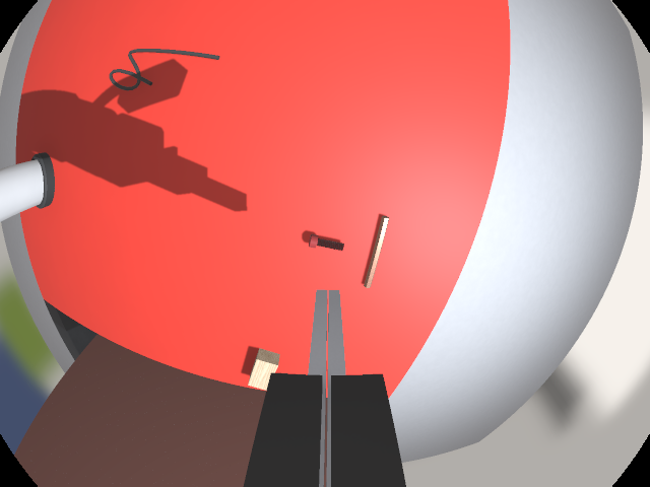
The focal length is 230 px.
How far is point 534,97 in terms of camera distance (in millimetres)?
850

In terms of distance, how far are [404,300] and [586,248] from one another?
275.1 cm

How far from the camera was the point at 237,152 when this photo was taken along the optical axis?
190 mm

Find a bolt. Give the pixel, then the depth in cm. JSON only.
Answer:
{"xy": [324, 242], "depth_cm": 21.7}

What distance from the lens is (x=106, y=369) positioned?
386 millimetres

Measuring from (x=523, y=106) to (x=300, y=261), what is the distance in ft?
5.37

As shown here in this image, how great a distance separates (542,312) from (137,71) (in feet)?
9.39

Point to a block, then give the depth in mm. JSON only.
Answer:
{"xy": [263, 368], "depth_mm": 266}

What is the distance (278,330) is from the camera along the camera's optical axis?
0.27m

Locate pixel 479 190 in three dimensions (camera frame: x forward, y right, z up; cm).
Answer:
(21.0, 16.7, 5.7)

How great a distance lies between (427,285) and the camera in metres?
0.25

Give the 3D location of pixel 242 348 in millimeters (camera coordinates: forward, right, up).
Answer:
(278, -110, -140)

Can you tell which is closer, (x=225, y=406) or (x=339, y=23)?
(x=339, y=23)

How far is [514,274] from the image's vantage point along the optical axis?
1.31 metres

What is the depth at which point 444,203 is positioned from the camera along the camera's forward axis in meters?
0.21

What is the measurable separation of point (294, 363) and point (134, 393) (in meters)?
0.52

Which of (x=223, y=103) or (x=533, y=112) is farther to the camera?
(x=533, y=112)

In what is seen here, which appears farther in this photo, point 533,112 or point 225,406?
point 533,112

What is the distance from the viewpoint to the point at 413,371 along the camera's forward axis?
161.4cm
